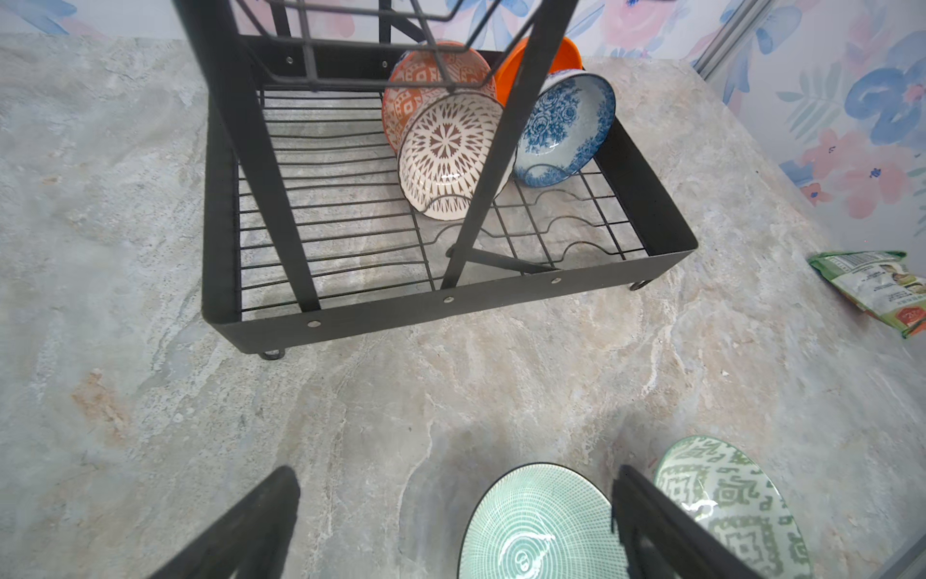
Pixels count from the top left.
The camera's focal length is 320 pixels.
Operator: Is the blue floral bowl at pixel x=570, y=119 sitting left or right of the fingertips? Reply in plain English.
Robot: To center on the blue floral bowl at pixel x=570, y=119, the arm must translate right.
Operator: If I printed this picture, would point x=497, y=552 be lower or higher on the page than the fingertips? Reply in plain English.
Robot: Point x=497, y=552 is lower in the picture.
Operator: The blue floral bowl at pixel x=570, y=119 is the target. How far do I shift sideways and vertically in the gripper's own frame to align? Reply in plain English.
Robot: In the gripper frame, pointing the fingers straight at the blue floral bowl at pixel x=570, y=119 calls for a shift of 5.5 inches right and 3.6 inches up.
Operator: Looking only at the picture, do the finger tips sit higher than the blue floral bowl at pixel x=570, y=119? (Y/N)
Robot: N.
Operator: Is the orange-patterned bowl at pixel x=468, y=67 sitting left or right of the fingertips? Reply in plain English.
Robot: To center on the orange-patterned bowl at pixel x=468, y=67, the arm must translate right.
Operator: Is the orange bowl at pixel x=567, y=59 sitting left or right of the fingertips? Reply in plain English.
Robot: To center on the orange bowl at pixel x=567, y=59, the arm must translate right.
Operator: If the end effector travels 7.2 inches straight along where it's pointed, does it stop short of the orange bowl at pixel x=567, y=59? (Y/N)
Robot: Y
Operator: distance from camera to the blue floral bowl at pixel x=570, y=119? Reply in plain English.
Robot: Relative to the camera, the blue floral bowl at pixel x=570, y=119 sits at a depth of 14.8 inches.
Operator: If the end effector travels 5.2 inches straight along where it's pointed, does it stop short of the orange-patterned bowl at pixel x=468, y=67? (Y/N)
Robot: Y
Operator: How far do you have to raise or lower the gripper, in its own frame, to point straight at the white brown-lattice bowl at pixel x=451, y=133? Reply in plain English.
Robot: The gripper's vertical error to the white brown-lattice bowl at pixel x=451, y=133, expressed in its own frame, is 3.1 inches up.
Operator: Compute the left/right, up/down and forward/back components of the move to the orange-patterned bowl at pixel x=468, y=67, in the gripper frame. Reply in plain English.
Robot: The TCP reaches the orange-patterned bowl at pixel x=468, y=67 after a tool-frame translation of 0.6 inches right, 5.1 inches up and 11.6 inches forward.
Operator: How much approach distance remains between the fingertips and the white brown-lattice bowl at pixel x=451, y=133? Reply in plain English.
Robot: The along-axis distance from the fingertips to the white brown-lattice bowl at pixel x=451, y=133 works out to 11.4 inches.
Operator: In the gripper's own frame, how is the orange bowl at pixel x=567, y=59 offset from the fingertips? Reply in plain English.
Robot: The fingertips will meet the orange bowl at pixel x=567, y=59 after a gripper-frame move of 5.1 inches right, 5.8 inches up and 14.7 inches forward.
